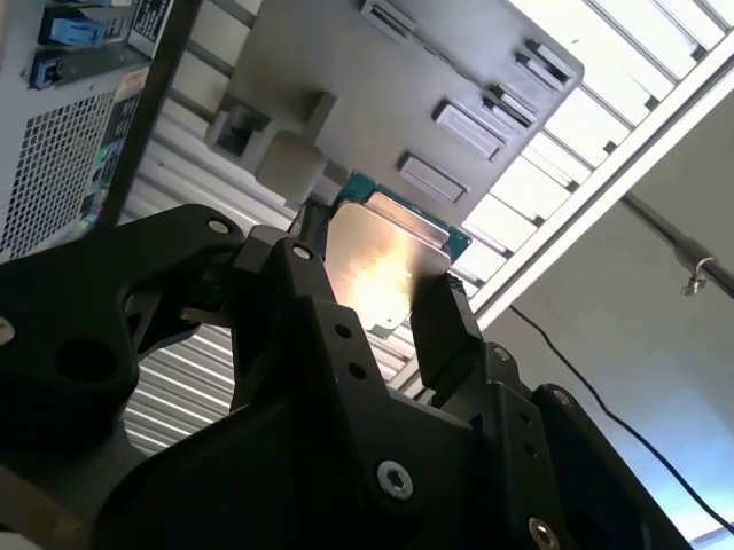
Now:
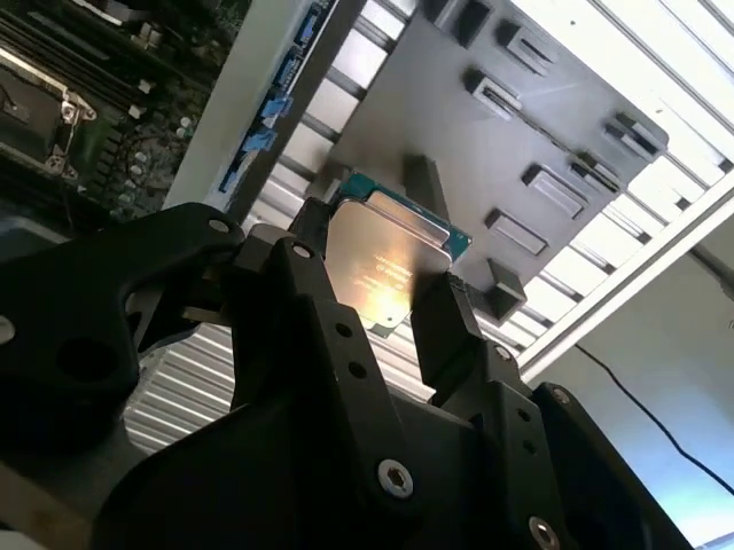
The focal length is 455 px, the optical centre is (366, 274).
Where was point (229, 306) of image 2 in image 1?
on the gripper
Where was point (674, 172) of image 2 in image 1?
[594, 107]
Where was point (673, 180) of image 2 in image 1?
[594, 118]
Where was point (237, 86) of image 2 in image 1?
out of view
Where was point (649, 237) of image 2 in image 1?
[577, 185]
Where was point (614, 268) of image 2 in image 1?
[543, 220]
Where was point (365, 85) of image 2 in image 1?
[253, 10]
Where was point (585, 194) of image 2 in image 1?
[499, 132]
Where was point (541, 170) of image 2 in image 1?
[449, 104]
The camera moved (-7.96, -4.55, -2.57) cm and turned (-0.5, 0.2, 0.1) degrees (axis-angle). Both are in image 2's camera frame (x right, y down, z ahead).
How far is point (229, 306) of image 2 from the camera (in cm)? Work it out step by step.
Match in image 1: it moves with the camera, so can't triangulate
Depth by eye ≈ 10.5 cm
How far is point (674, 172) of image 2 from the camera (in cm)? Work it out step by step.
Match in image 1: (594, 107)
Lens distortion: small
Corrected for the turn = (594, 107) rotated by (0.5, -0.2, -0.1) degrees = (592, 102)
Shift in x = 592 − 674 = -82 px
Pixels from centre = 592 − 366 = 226 px
Depth = (focal length × move right − pixels from centre × move ahead) / shift = (455 × (-7.96) − 226 × (-2.57)) / (-82) = (-3621.8 − (-580.82)) / (-82) = -3040.98 / (-82) = 37.1 cm
